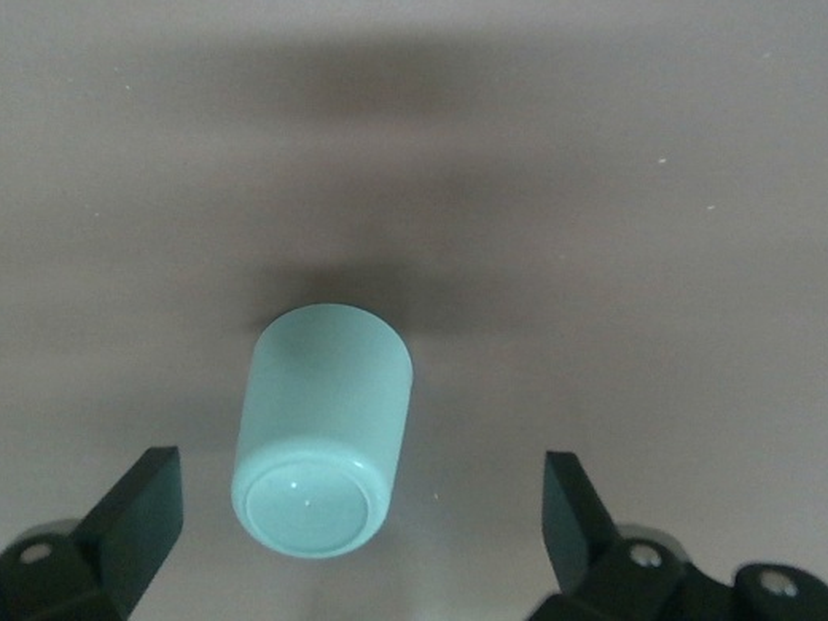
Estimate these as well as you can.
the cup grip opening: 62 millimetres
the cup estimated length: 100 millimetres
the cup distance from viewpoint: 212 millimetres
